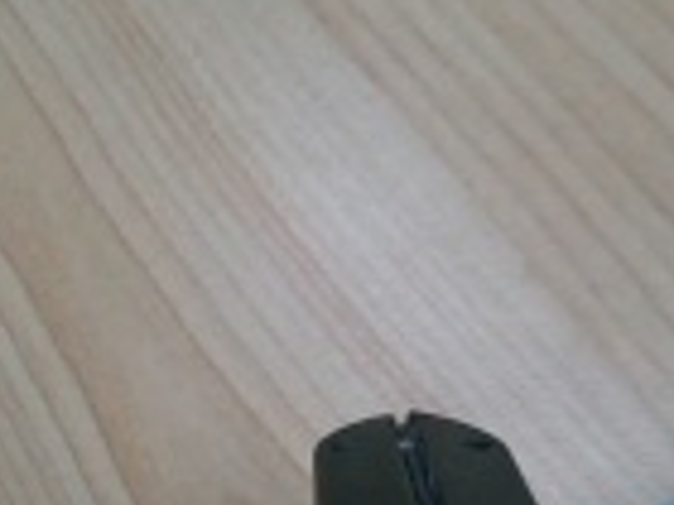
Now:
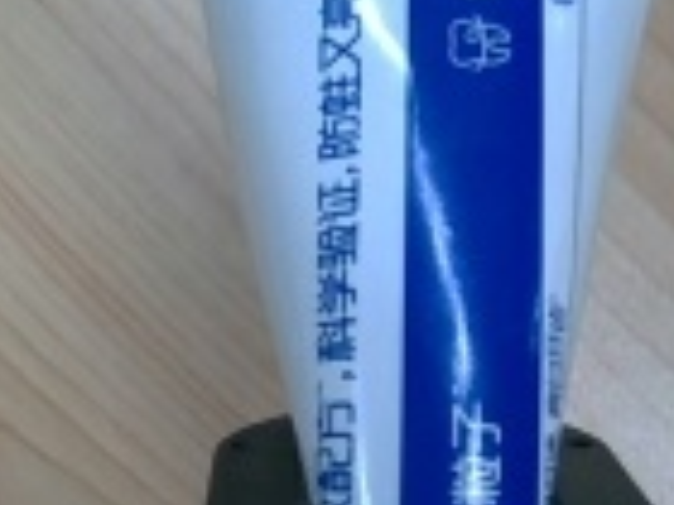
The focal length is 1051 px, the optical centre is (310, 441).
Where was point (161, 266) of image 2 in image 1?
[492, 376]
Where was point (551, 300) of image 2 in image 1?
moved
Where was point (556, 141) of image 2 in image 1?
moved
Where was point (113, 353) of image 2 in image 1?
hidden
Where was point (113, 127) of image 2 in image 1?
[447, 216]
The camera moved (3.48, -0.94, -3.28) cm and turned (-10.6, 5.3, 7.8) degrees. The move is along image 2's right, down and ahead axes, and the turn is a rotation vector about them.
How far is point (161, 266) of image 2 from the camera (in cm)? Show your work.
Same point in image 1: (492, 376)
Lens distortion: small
Without the rotation = (492, 376) rotated by (10.6, -5.3, -7.8) degrees = (373, 160)
Shift in x = 373 − 161 = 212 px
Pixels from centre = 373 − 310 = 63 px
Depth = (focal length × move right − pixels from centre × move ahead) / shift = (1051 × 3.48 − 63 × (-3.28)) / 212 = (3657.48 − (-206.64)) / 212 = 3864.12 / 212 = 18.2 cm
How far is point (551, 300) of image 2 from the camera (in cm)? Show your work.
Same point in image 1: it moved, so can't triangulate
Estimated depth ≈ 8.2 cm
